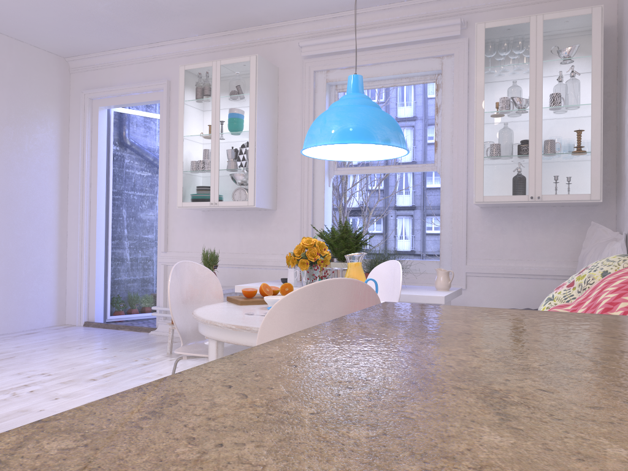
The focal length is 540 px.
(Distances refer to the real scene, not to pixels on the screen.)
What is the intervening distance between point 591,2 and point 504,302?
230 centimetres

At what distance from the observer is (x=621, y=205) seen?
364 cm

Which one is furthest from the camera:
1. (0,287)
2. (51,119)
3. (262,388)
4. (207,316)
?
(51,119)

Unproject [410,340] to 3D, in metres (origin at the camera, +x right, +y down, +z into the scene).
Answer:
(0.10, 0.11, 0.56)

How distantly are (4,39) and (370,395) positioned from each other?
6.16 metres

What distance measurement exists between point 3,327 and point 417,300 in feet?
13.7

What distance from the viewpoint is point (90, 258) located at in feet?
19.5

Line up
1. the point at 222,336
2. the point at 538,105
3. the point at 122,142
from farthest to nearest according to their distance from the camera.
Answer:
1. the point at 122,142
2. the point at 538,105
3. the point at 222,336

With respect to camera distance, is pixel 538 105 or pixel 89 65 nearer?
pixel 538 105

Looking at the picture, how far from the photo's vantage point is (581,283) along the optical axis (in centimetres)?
220

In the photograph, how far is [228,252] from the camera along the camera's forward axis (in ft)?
17.0

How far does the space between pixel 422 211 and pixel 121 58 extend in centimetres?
442

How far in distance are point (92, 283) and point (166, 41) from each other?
105 inches

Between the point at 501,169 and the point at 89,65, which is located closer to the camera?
the point at 501,169

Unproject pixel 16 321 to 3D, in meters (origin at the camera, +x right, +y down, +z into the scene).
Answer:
(-2.98, 0.86, 5.46)

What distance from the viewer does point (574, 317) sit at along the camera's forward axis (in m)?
0.75

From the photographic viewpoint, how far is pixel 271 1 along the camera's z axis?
14.8 ft

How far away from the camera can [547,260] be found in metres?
4.07

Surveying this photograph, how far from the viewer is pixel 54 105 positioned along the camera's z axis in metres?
5.85

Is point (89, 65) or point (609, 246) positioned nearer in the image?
point (609, 246)

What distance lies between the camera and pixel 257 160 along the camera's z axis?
15.3 feet

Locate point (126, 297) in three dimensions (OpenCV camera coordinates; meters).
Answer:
(-2.15, 0.71, 6.23)

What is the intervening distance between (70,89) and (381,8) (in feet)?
11.8
